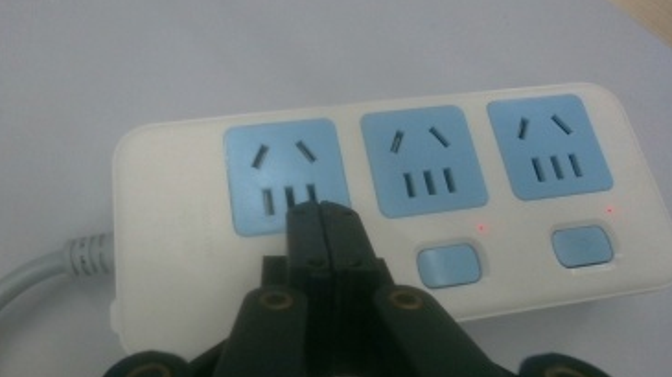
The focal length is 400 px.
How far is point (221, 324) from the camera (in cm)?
10.5
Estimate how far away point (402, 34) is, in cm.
17.3
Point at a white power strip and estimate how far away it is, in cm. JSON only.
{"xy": [391, 205], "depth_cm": 11.7}
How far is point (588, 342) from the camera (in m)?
0.138
